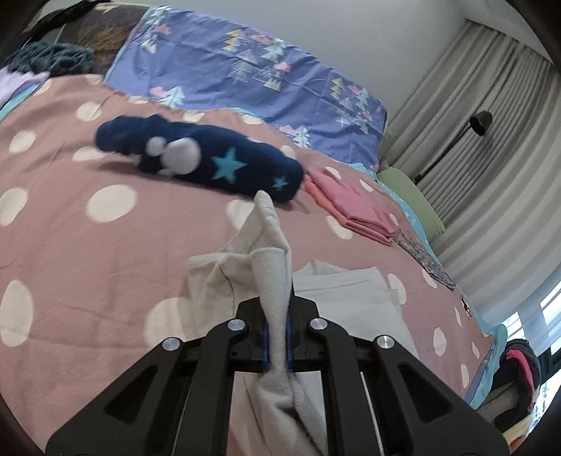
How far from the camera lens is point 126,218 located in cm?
21.0

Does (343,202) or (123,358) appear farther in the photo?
(343,202)

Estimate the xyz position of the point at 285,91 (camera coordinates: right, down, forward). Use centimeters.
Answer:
(3.4, -62.5, 85.0)

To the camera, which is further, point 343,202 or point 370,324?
point 343,202

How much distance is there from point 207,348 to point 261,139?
0.60 meters

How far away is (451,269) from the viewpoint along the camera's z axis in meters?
0.97

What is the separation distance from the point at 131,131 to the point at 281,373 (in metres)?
0.34

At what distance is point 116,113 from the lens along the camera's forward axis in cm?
35.8

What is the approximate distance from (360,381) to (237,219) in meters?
0.27

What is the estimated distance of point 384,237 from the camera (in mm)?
492

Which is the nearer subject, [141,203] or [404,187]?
[141,203]

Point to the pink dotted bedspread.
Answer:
(87,253)

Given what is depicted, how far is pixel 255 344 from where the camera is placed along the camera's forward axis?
72 millimetres

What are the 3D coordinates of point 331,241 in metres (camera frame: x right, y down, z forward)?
(0.095, 0.025, 0.374)

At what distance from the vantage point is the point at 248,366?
0.07m

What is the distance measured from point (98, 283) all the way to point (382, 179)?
1.39 m

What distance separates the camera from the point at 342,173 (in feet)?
2.54

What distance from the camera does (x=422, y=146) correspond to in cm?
116.5

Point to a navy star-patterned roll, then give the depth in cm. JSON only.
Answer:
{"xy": [210, 164], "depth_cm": 31.5}
